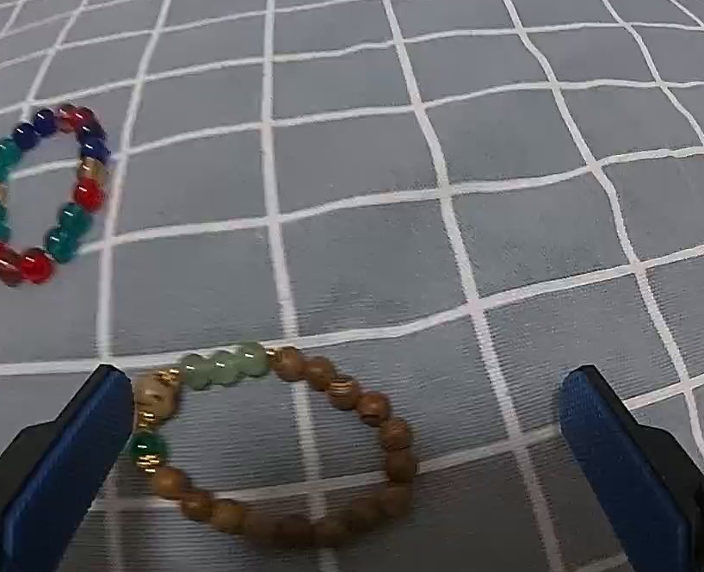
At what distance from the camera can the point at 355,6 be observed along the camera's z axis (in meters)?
0.199

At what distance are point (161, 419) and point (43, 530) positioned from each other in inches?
2.06

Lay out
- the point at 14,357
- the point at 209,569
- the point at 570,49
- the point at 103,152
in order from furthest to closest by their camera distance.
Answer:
1. the point at 570,49
2. the point at 103,152
3. the point at 14,357
4. the point at 209,569

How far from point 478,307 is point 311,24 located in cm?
13.3

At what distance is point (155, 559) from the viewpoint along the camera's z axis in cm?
10.7

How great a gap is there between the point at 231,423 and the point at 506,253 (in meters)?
0.084

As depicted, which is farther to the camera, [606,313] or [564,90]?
[564,90]

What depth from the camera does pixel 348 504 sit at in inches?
4.49

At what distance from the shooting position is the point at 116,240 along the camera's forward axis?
14.4 cm

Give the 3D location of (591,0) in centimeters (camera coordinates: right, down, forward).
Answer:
(11.0, -12.7, 19.8)

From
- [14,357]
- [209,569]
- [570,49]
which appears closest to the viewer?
[209,569]

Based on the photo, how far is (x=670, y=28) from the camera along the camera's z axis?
0.187 meters

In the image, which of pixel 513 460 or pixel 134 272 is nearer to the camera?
pixel 513 460

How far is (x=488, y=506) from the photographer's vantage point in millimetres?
113

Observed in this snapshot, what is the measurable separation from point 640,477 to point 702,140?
13.8 cm

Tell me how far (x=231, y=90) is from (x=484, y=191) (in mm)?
94

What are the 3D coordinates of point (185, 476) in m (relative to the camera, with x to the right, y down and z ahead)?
(-0.038, 0.045, 0.114)

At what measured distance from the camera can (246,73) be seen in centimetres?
17.9

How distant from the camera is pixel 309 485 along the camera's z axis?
11.6 cm

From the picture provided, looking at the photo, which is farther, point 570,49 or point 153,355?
point 570,49

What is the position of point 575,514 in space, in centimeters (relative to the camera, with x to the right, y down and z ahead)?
(5.2, 5.6, 11.0)

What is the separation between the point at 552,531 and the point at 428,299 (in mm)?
67

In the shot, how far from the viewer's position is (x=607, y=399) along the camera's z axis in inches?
3.78
